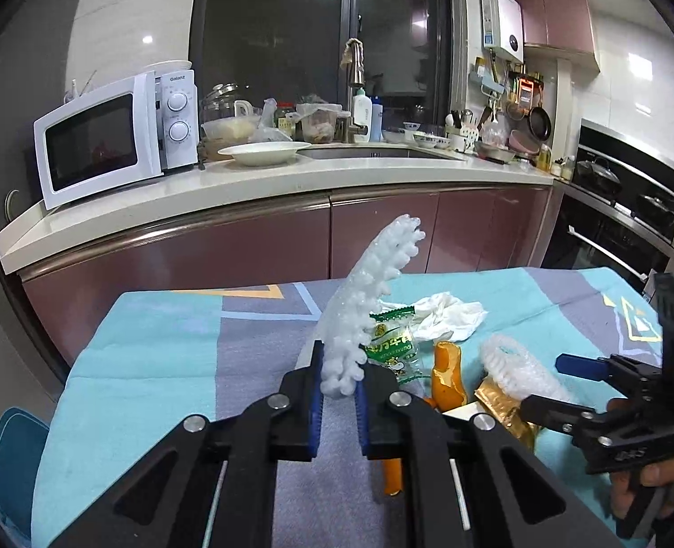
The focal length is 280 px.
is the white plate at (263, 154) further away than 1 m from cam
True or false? false
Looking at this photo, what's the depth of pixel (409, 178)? about 0.621 m
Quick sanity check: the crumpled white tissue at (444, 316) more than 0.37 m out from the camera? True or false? false
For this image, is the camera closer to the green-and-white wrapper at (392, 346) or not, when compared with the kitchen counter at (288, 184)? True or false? true
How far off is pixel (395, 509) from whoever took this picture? about 0.122 m
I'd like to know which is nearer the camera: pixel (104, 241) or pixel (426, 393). pixel (426, 393)
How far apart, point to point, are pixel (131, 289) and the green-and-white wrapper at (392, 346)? about 0.480 m
